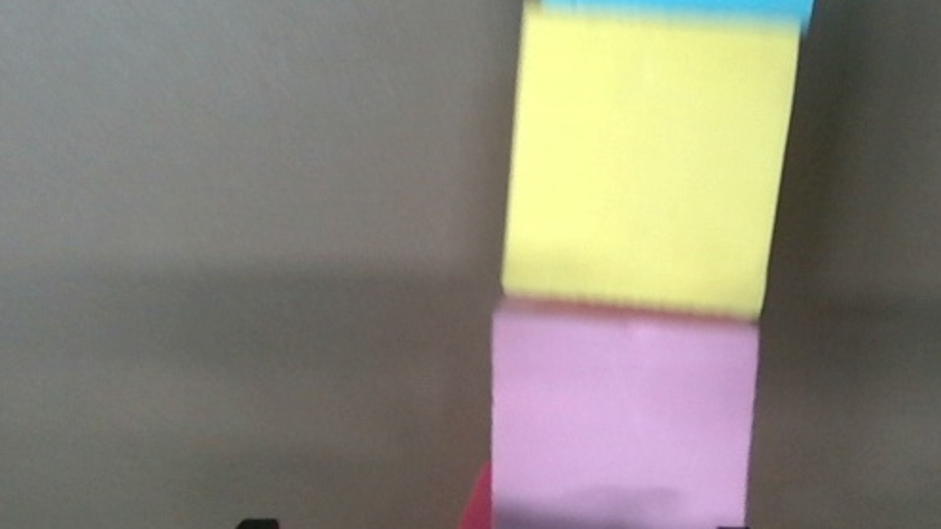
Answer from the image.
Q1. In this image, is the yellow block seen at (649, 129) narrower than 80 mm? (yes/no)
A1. yes

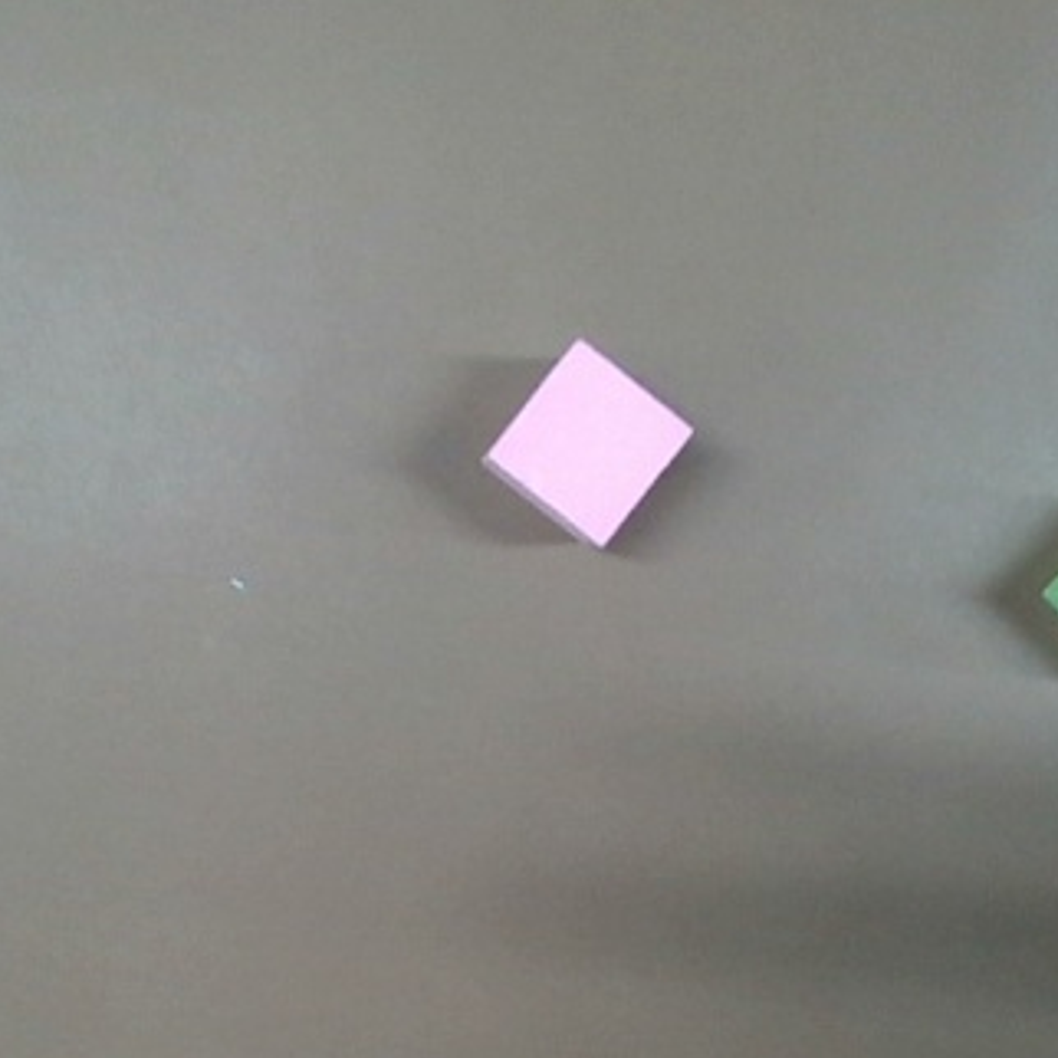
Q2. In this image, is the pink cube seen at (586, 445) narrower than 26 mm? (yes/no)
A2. no

